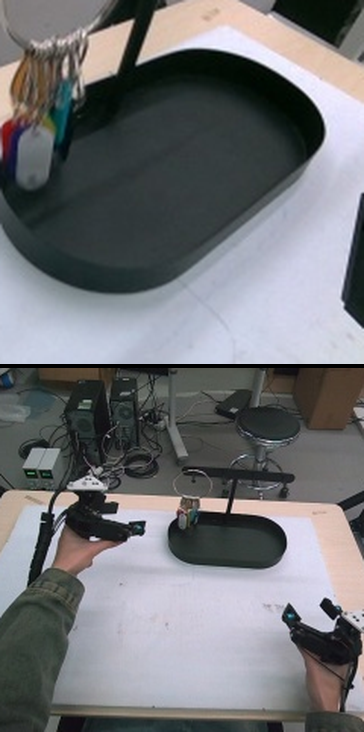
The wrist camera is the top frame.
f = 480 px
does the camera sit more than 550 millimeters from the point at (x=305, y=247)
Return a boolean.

false

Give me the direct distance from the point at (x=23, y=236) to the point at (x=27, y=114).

72 millimeters

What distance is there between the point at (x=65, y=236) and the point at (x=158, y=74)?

201 millimeters

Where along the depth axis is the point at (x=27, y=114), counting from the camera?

270 millimeters

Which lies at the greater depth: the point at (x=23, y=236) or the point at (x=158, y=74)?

the point at (x=158, y=74)

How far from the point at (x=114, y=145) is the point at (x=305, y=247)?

158 millimeters

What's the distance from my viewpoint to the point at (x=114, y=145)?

379 millimeters

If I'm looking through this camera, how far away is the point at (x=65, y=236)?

303 millimeters

